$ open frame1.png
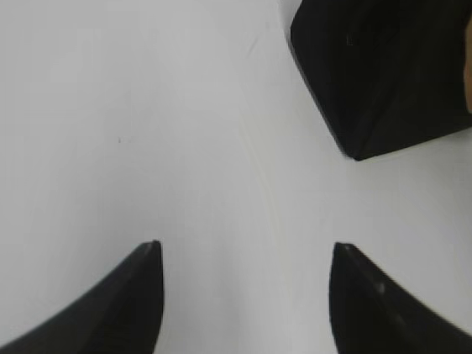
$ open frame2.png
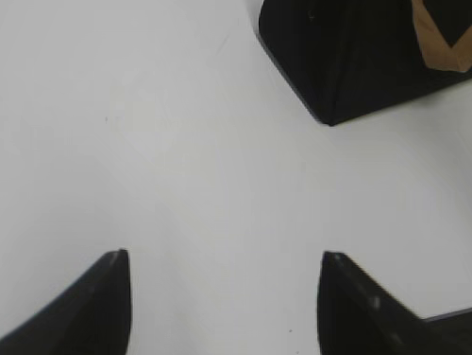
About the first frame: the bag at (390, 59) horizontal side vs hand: Right.
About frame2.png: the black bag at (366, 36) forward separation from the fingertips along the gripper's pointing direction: 0.291 m.
